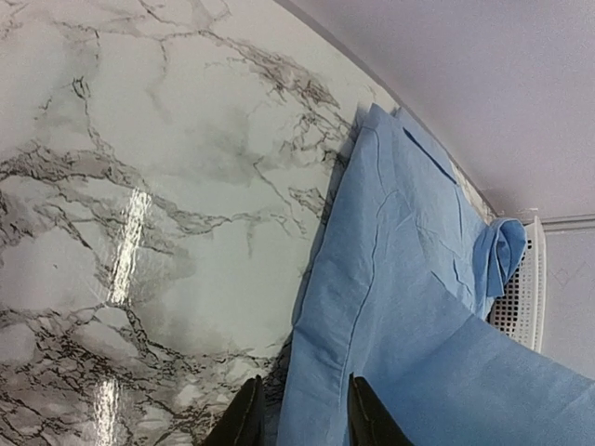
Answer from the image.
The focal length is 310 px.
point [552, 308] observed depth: 23.9 inches
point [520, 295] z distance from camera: 19.0 inches
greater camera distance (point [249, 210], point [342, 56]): Point [342, 56]
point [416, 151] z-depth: 12.2 inches
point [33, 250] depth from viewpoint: 4.2 inches
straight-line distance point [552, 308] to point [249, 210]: 32.1 inches
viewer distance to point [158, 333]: 5.8 inches
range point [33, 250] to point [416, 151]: 13.0 inches
